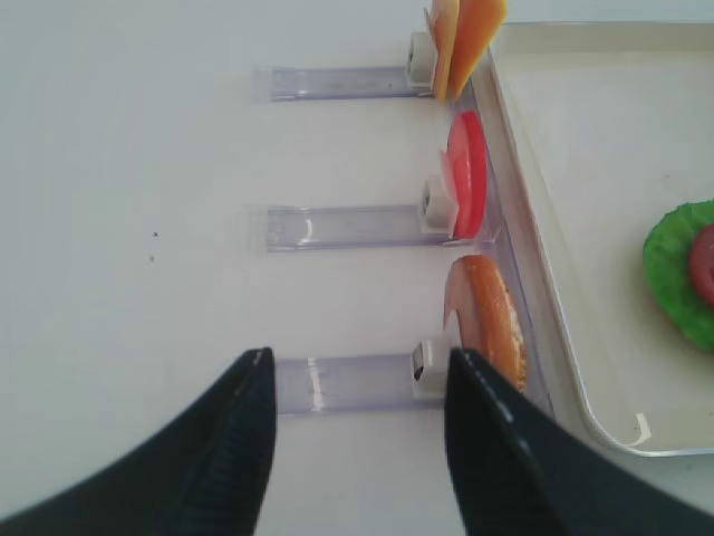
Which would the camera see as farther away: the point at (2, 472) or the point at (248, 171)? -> the point at (248, 171)
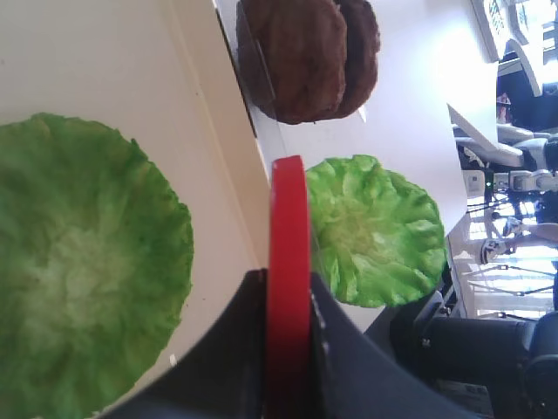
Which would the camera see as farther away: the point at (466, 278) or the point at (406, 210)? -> the point at (466, 278)
